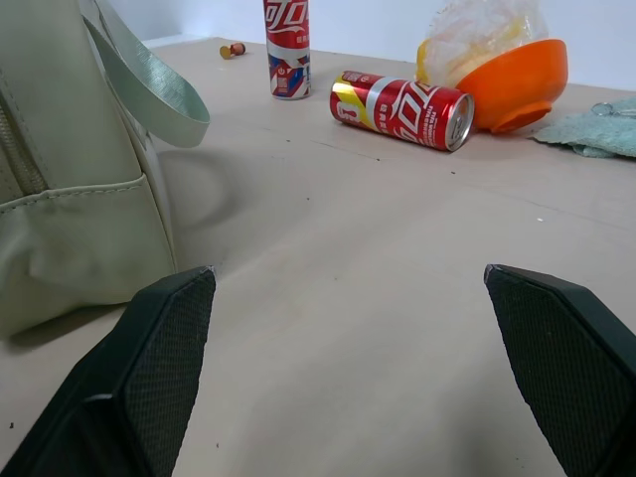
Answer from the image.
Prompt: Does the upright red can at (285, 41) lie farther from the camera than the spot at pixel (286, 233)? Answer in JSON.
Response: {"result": true}

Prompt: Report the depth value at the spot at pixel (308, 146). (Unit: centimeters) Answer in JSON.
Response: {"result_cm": 38.3}

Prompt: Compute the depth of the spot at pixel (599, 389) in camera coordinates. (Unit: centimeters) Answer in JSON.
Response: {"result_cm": 6.2}

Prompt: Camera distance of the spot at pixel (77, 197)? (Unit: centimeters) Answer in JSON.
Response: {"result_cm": 17.1}

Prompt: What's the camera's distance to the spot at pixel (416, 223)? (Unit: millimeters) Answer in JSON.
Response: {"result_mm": 265}

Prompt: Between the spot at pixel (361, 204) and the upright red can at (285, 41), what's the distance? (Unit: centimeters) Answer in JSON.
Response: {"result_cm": 28.6}

